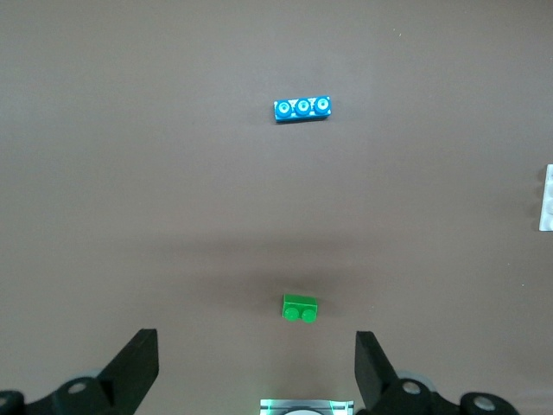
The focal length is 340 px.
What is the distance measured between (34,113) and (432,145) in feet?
2.353

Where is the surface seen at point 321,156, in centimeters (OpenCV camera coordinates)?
(7.8, -10.0, 61.0)

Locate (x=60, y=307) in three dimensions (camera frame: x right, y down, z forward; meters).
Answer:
(-0.432, 0.189, 0.654)

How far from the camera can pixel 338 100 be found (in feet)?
1.945

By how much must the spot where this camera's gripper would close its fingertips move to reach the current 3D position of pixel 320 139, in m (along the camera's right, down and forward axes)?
(0.084, -0.191, 0.440)

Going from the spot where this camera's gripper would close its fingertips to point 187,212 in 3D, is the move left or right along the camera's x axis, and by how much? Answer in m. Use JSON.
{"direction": "left", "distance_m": 0.161}

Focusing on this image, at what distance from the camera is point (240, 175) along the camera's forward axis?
0.614 metres

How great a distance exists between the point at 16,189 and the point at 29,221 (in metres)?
0.062

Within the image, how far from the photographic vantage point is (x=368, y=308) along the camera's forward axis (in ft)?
2.174

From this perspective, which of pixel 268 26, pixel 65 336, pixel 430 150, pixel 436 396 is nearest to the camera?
pixel 436 396

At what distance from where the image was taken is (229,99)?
0.590 meters

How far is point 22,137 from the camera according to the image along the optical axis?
596 millimetres

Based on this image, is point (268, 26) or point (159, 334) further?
point (159, 334)

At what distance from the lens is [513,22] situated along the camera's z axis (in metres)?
0.574

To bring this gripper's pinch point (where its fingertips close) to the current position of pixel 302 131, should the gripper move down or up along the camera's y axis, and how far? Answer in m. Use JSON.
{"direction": "up", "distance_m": 0.205}

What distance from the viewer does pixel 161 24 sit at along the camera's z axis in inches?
22.30

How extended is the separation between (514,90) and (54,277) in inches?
36.42

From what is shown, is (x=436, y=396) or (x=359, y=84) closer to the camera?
(x=436, y=396)

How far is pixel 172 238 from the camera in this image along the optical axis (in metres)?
0.633

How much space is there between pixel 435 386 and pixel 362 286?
278mm

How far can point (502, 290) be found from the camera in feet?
2.166

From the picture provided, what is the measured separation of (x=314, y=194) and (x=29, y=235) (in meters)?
0.542

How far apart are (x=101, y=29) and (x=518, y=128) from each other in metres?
0.757

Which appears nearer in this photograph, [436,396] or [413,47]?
[436,396]

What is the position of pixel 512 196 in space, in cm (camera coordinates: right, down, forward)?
(44.2, -2.8, 62.7)

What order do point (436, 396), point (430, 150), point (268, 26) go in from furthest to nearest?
point (430, 150), point (268, 26), point (436, 396)

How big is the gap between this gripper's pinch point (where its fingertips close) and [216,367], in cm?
59.0
